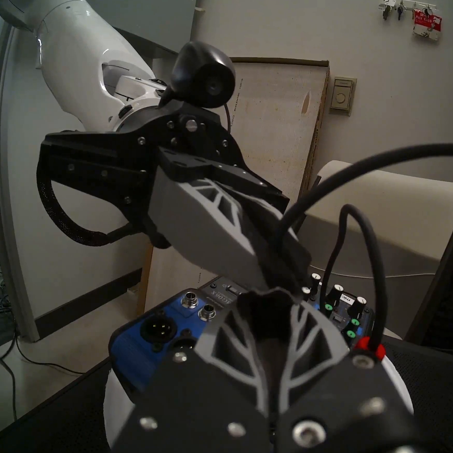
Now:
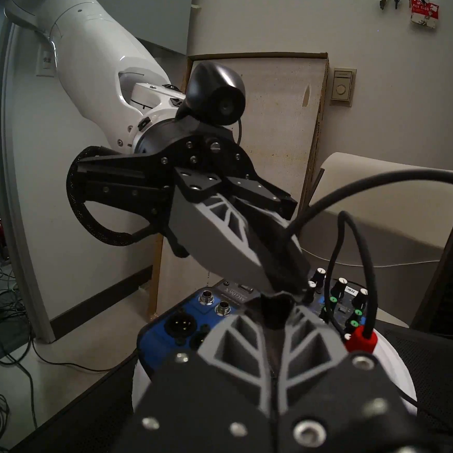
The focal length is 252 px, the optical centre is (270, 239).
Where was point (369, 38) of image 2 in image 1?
[371, 48]
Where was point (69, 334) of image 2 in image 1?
[54, 334]
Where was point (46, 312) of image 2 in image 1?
[31, 309]
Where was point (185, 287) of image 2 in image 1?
[174, 291]
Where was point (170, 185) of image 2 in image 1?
[149, 168]
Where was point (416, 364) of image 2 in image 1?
[413, 379]
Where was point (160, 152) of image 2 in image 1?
[137, 130]
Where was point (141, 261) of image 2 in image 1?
[131, 265]
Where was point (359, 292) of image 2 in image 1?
[356, 300]
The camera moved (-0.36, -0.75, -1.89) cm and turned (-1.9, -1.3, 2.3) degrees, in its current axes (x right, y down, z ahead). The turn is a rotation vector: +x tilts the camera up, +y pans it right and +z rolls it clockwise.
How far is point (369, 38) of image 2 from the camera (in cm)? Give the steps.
Match in image 1: (371, 48)
Lens distortion: too large to triangulate
Estimated depth: about 85.1 cm
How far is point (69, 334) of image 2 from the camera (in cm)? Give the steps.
Match in image 1: (54, 334)
Lens distortion: too large to triangulate
Estimated depth: about 101.3 cm
